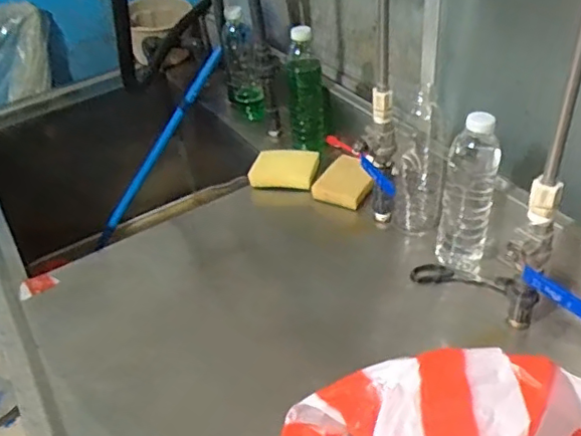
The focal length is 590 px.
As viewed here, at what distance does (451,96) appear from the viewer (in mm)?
866

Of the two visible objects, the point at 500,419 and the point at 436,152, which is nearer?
the point at 500,419

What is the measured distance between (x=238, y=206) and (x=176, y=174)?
0.644 m

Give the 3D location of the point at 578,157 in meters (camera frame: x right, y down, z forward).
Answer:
(0.348, -0.073, 0.713)

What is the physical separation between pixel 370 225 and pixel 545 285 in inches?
13.89

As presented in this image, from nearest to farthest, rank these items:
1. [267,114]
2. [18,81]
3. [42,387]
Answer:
[42,387]
[267,114]
[18,81]

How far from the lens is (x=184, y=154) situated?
1523 mm

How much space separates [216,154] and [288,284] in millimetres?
795

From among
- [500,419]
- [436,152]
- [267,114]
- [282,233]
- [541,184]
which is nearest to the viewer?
[500,419]

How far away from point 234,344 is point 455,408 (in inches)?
22.66

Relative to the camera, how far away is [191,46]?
1.298 m

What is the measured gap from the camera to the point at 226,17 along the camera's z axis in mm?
1041

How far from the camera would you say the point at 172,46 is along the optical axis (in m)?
1.268

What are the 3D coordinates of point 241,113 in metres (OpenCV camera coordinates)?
(-0.096, -0.206, 1.158)

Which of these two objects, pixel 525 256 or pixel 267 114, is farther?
pixel 267 114

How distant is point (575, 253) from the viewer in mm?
661

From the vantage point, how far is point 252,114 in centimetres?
116.0

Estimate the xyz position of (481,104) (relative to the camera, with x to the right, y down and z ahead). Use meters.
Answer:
(0.267, -0.158, 0.826)

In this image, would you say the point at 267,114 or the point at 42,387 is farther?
the point at 267,114

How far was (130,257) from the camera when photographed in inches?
35.07

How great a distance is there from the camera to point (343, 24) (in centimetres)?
110.9

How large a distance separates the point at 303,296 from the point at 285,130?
12.83 inches

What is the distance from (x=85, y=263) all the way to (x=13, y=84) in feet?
2.372
